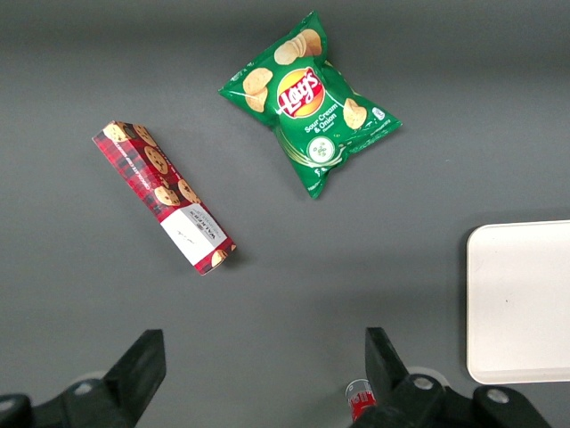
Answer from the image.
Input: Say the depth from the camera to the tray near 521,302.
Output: About 0.560 metres
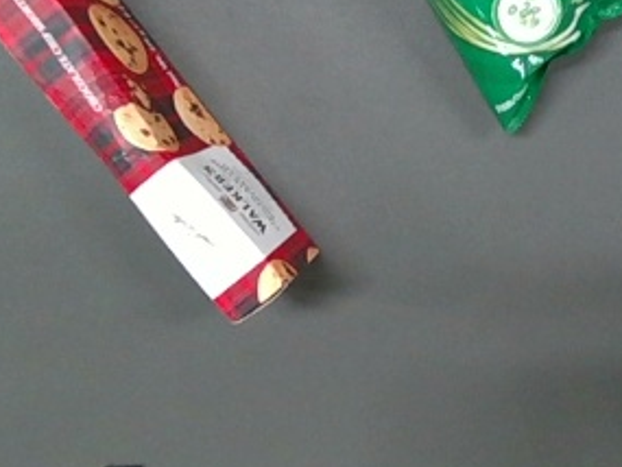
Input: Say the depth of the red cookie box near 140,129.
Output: About 0.480 metres
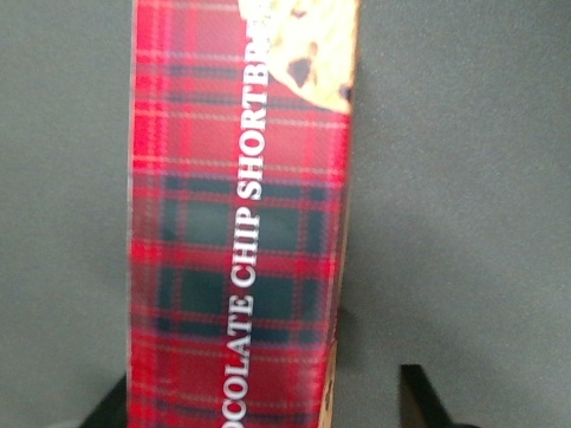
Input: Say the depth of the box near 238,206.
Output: About 0.085 metres
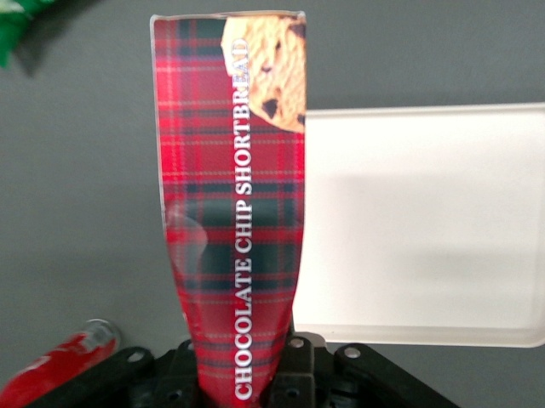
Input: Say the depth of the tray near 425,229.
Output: About 0.381 metres
